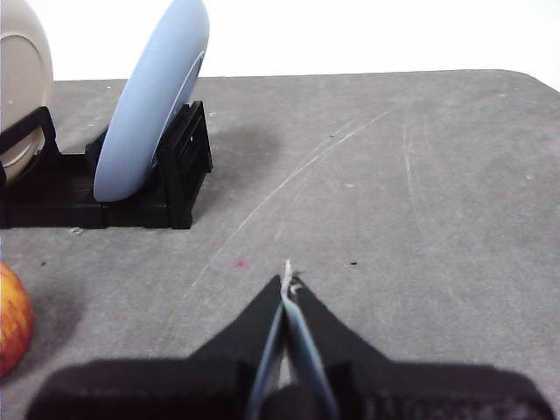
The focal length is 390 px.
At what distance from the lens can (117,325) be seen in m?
0.265

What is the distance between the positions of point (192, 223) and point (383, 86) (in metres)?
0.451

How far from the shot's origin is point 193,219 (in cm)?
36.6

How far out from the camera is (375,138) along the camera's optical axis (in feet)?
1.637

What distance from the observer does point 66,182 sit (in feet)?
1.369

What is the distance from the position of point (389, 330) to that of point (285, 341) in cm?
15.8

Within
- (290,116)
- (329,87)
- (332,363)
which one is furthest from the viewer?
(329,87)

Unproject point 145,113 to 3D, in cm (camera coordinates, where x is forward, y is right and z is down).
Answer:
(27.5, -9.8, -6.6)

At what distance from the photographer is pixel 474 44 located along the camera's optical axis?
2.319 ft

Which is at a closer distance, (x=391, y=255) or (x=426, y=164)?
(x=391, y=255)

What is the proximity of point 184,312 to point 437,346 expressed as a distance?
0.167 metres

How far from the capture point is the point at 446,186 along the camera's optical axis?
0.399 meters

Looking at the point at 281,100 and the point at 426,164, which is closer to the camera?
the point at 426,164

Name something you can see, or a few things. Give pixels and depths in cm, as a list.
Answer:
- blue plate (153, 110): 28.1 cm

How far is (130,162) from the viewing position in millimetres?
295

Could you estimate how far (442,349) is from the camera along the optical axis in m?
0.243

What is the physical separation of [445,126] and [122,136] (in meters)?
0.414

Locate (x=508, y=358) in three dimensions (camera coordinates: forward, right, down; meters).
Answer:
(0.237, 0.133, 0.090)
